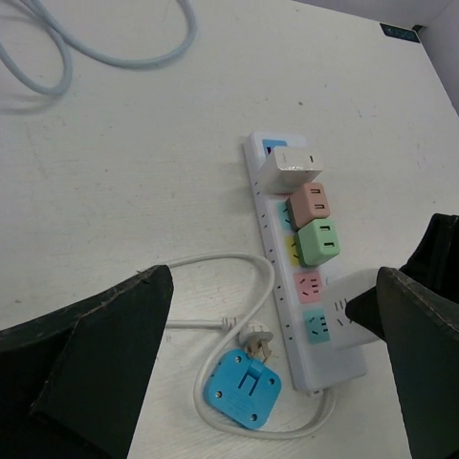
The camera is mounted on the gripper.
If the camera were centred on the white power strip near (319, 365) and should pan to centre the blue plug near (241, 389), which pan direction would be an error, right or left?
right
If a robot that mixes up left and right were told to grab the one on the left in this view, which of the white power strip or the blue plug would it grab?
the white power strip
